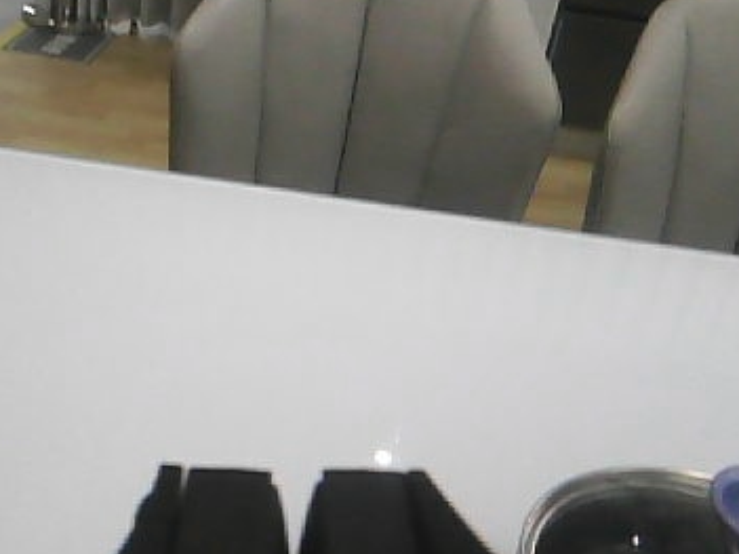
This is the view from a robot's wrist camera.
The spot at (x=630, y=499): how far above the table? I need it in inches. Its height is 3.5 in.
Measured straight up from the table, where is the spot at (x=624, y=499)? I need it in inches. Its height is 3.5 in.
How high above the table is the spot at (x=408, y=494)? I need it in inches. Its height is 10.9 in.
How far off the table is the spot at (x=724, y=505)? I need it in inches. It's 5.4 in up.
